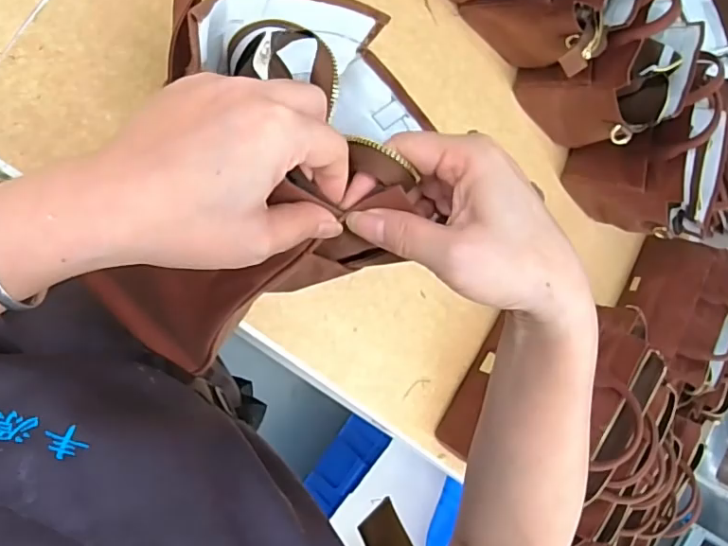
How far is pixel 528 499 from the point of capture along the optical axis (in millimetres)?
299

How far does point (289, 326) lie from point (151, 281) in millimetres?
267

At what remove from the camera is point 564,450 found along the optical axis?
0.29m

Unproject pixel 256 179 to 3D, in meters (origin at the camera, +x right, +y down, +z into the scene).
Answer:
(-0.039, -0.035, 0.218)

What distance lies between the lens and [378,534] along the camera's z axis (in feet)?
1.11

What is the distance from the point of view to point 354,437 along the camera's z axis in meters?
1.54

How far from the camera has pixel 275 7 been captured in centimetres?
35.4

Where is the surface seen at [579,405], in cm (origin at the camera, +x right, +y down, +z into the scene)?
(11.6, 6.3, 28.6)

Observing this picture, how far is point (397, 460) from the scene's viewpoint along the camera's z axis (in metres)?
1.38

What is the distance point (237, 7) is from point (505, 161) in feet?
0.63

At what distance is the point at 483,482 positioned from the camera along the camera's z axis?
1.055 ft

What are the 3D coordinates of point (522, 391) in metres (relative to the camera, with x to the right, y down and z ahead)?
(0.084, 0.057, 0.290)

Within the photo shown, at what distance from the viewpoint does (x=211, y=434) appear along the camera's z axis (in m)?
0.26

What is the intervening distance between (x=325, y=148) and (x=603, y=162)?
0.63 m

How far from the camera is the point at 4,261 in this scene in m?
0.19
